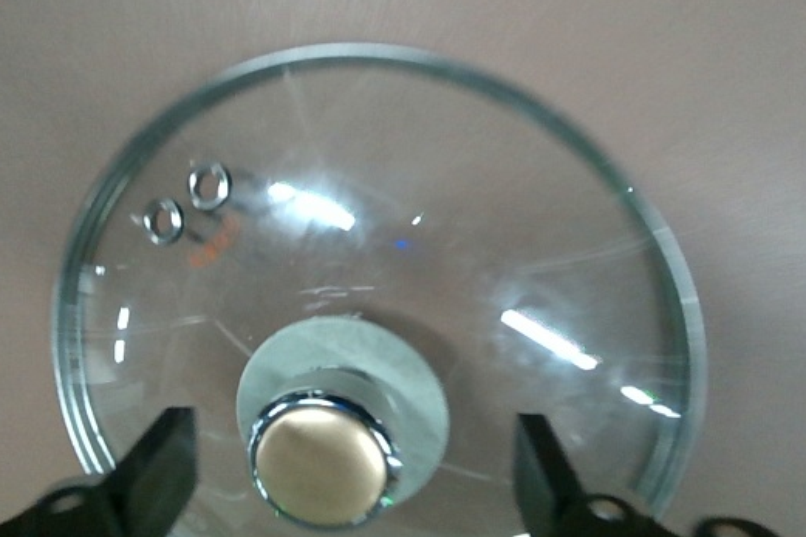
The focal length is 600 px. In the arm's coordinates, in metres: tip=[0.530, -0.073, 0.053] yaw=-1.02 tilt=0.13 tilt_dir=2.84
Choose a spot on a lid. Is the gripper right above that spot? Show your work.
Lid: at (359, 254)
Where the gripper would land: (360, 431)
Offset right in the image: about -0.007 m
Offset up in the image: about 0.041 m
Image right, in the arm's axes = (cos(yaw), sin(yaw)) = (cos(-1.02), sin(-1.02)) = (0.523, -0.852)
Image up, in the arm's axes = (-sin(yaw), cos(yaw)) = (0.852, 0.523)
Move = offset right * image right + offset up * image up = -0.007 * (0.523, -0.852) + 0.041 * (0.852, 0.523) = (0.031, 0.027) m
New position = tip + move = (0.530, -0.073) + (0.031, 0.027) = (0.561, -0.046) m
Length of the move = sqrt(0.031^2 + 0.027^2) = 0.041 m
Lined up (within 0.02 m)? 0.041 >= 0.02, so no
